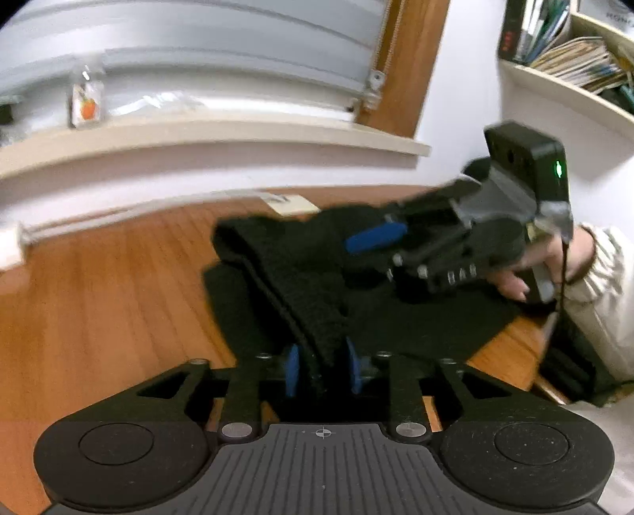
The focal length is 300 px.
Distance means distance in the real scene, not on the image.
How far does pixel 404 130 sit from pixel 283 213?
34.5cm

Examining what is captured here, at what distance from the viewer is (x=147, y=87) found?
29.8 centimetres

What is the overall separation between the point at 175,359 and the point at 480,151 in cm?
100.8

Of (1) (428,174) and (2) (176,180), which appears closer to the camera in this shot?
(2) (176,180)

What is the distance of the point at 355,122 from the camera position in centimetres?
58.5

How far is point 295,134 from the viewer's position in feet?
1.23

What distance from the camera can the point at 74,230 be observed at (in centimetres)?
23.9

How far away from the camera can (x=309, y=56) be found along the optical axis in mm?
415

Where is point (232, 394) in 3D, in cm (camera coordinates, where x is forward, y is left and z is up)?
(7.6, 2.6, -3.5)

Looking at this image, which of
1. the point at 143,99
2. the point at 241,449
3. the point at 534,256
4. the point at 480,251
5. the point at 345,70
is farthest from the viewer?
the point at 345,70

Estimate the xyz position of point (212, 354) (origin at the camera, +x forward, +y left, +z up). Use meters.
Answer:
(0.177, 0.073, -0.055)

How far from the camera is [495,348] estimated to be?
0.24 m

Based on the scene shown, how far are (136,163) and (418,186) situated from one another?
1.997 ft

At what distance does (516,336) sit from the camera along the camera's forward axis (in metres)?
0.26

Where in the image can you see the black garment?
[317,293]

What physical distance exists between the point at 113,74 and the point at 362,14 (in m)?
0.45

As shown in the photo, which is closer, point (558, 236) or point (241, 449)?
point (241, 449)

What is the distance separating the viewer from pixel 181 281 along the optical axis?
227mm
